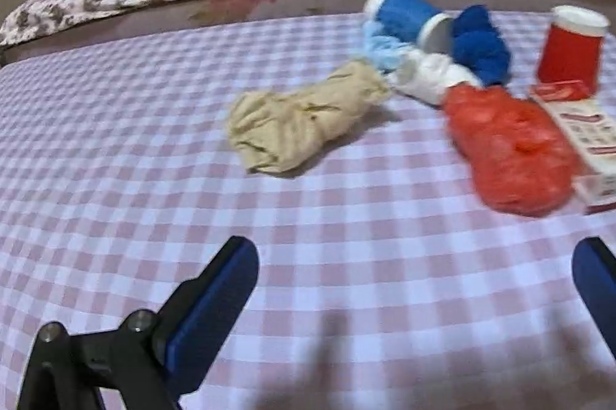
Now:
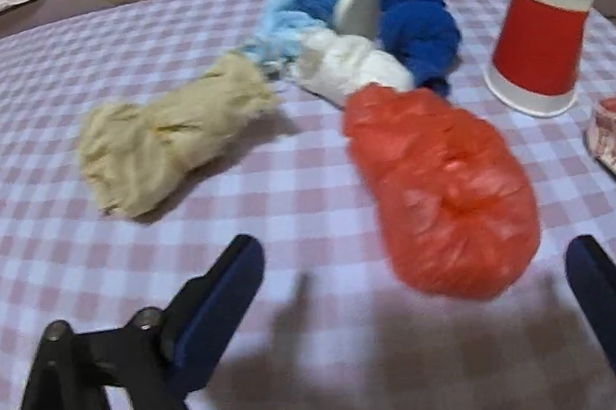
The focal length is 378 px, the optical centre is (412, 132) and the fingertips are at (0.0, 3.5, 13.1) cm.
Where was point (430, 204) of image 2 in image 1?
[508, 144]
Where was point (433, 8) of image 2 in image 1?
[490, 36]
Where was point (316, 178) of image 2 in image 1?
[419, 148]
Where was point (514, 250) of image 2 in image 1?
[561, 174]
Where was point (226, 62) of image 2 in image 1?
[353, 67]
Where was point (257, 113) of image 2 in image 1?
[376, 102]
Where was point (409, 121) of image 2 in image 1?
[491, 102]
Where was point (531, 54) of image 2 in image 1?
[567, 71]
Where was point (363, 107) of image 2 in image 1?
[460, 94]
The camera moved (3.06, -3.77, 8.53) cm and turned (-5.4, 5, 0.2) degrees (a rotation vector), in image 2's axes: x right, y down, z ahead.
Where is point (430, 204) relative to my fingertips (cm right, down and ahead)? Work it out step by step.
Match in image 1: (508, 144)
Lens distortion: small
With the camera's turn undone = (508, 144) rotated by (5.4, -5, -0.2) degrees = (474, 108)
Disparity in y = 108 − 204 = -96 px
Pixels from centre = 108 − 132 = -24 px
Depth = (focal length × move down − pixels from centre × move ahead) / disparity = (378 × (-3.77) − (-24) × 8.53) / (-96) = (-1425.06 − (-204.72)) / (-96) = -1220.34 / (-96) = 12.7 cm
Right of the camera = (x − centre x) × depth / focal length = (430 − 412) × 12.7 / 378 = 0.6 cm
Down from the camera = (y − centre y) × depth / focal length = (204 − 132) × 12.7 / 378 = 2.4 cm
From the fingertips = (right, down, depth) − fingertips = (0.6, 2.4, 12.7) − (0.0, 3.5, 13.1) = (0.6, -1.1, -0.4) cm
Between the fingers? maybe
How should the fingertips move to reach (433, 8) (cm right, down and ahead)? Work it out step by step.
Match in image 1: (490, 36)
Lens distortion: too large to triangulate
Depth by eye ≈ 24.4 cm
Right of the camera ≈ 1.4 cm
Down from the camera ≈ -8.4 cm
From the fingertips = (right, down, depth) − fingertips = (1.4, -8.4, 24.4) − (0.0, 3.5, 13.1) = (1.4, -11.9, 11.3) cm
Between the fingers? no
